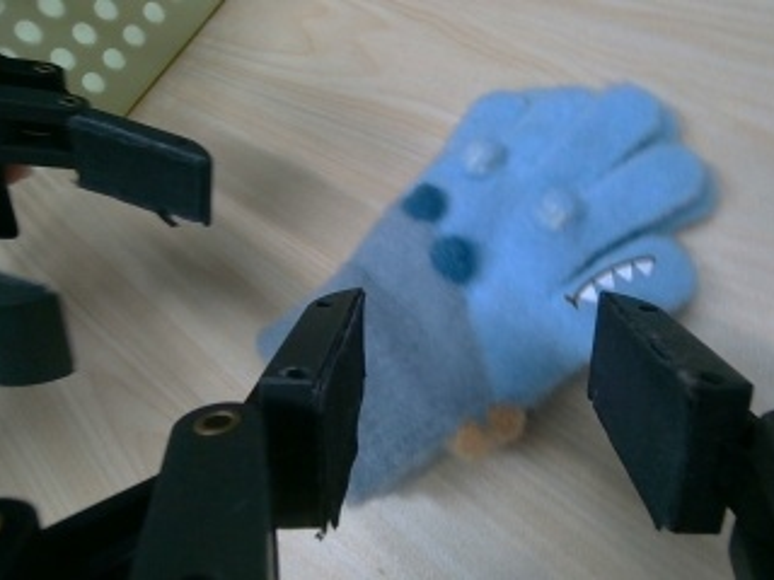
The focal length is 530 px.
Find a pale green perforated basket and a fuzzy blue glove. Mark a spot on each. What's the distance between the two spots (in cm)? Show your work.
Pale green perforated basket: pixel (112, 42), depth ~ 24.5 cm
Fuzzy blue glove: pixel (533, 223), depth ~ 15.1 cm
Gap across the image ~ 20.3 cm
Depth gap = 24.5 - 15.1 = 9.4 cm
Distance = sqrt(gap across the image**2 + depth gap**2) = sqrt(20.3**2 + 9.4**2) = 22.4 cm
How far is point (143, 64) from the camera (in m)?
0.260
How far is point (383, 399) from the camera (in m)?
0.143
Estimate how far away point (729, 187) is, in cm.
14.7
